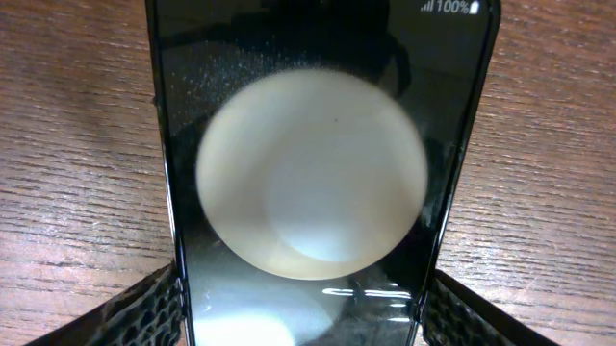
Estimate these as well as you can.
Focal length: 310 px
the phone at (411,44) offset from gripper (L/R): 22 millimeters right
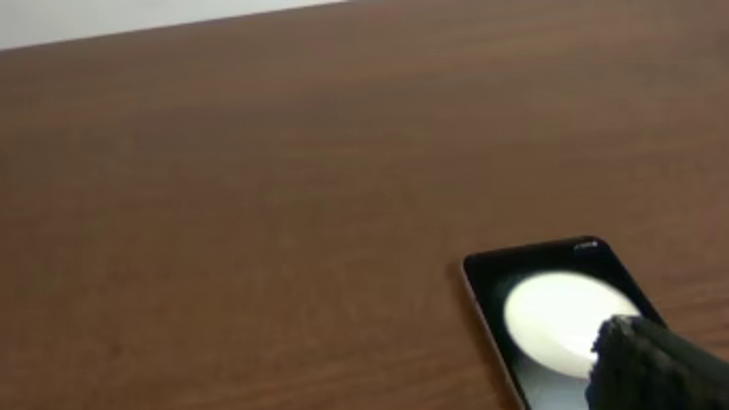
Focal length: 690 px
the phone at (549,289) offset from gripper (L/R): 116 millimeters right
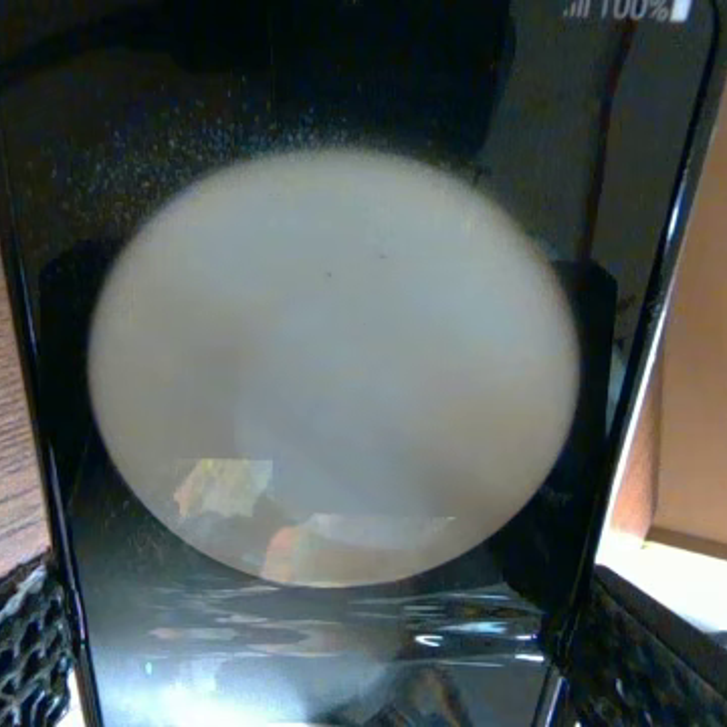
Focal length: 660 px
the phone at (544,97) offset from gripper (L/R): 22 millimeters right
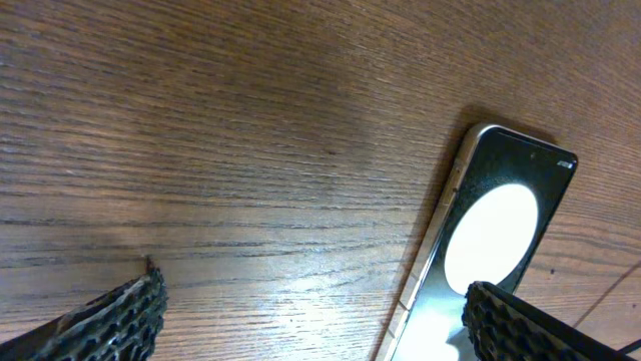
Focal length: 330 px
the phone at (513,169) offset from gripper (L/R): 80 millimeters right
